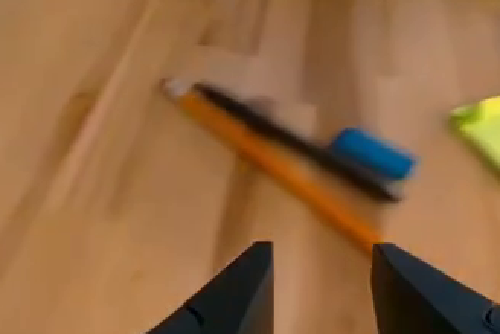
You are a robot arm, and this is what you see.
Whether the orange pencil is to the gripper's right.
Nope
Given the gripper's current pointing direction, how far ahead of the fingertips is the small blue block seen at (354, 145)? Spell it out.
Nineteen centimetres
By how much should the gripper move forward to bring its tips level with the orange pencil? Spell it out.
Nineteen centimetres
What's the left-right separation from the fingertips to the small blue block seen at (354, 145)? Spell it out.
Three centimetres to the right
